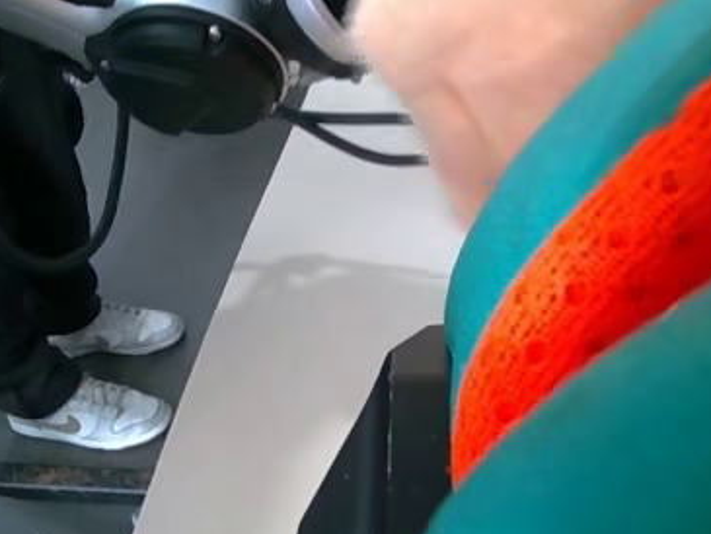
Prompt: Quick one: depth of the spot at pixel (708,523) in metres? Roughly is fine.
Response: 0.05

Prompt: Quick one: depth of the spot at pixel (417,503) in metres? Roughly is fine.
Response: 0.07

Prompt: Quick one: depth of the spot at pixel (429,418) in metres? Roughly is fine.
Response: 0.07

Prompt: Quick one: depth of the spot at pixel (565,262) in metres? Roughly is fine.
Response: 0.06

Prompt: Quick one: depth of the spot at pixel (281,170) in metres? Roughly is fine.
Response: 0.46

